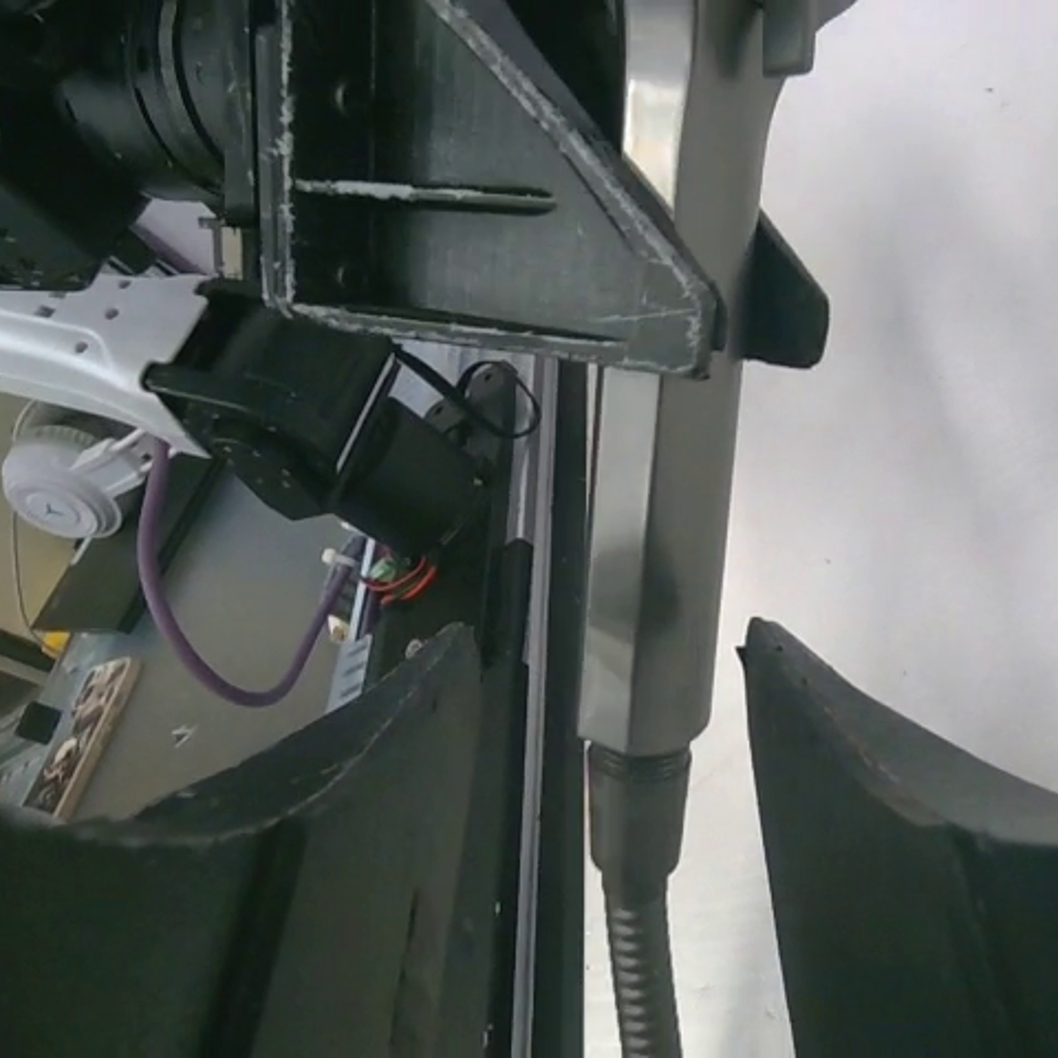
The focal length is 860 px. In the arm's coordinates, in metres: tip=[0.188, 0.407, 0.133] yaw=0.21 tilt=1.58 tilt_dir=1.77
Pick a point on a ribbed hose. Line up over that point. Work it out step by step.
Ribbed hose: at (638, 931)
Going straight down, the gripper lands at: (646, 663)
Error right in the picture ≈ -0.030 m
Error up in the picture ≈ -0.032 m
Picture right, in the arm's axes = (cos(yaw), sin(yaw)) = (cos(0.21), sin(0.21)) = (0.978, 0.208)
Picture up, in the arm's axes = (-sin(yaw), cos(yaw)) = (-0.208, 0.978)
Move = error right × picture right + error up × picture up = -0.030 × (0.978, 0.208) + (-0.032) × (-0.208, 0.978) = (-0.023, -0.038) m
Target = tip + move = (0.188, 0.407) + (-0.023, -0.038) = (0.165, 0.369) m
Length of the move = √((-0.023)² + (-0.038)²) = 0.044 m
Lined up already (within 0.02 m)? 0.044 ≥ 0.02, so no
